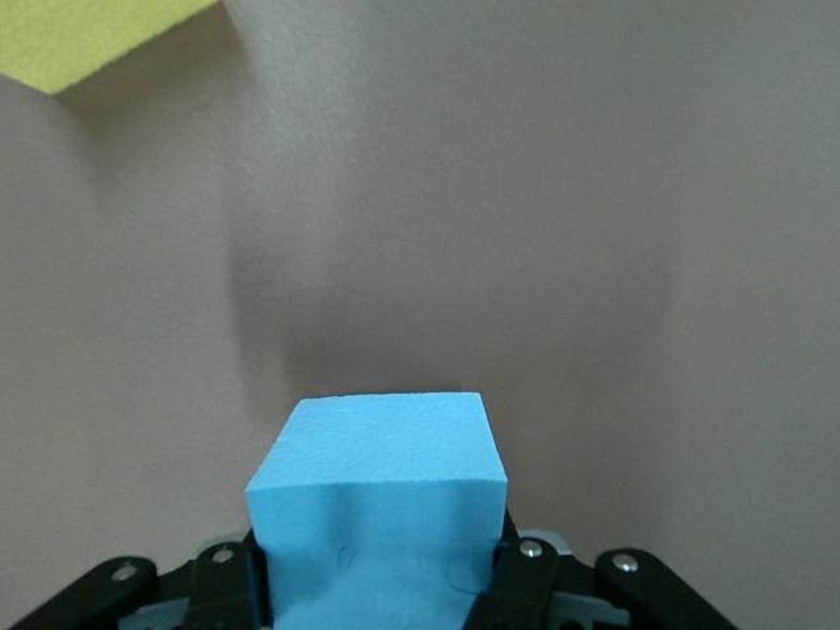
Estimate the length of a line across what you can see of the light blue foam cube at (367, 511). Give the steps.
Physical span ≈ 5.7 cm
Endpoints: (250, 511), (503, 511)
Span in the image = 503 - 250 = 253 px
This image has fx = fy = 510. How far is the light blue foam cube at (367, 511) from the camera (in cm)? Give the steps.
Distance = focal length × physical span / span in the image = 510 × 5.7 / 253 = 11.5 cm
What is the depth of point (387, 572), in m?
0.116
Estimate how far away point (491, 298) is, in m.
0.172
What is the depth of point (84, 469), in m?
0.172
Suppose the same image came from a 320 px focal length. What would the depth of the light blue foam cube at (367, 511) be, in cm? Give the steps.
Distance = focal length × physical span / span in the image = 320 × 5.7 / 253 = 7.2 cm
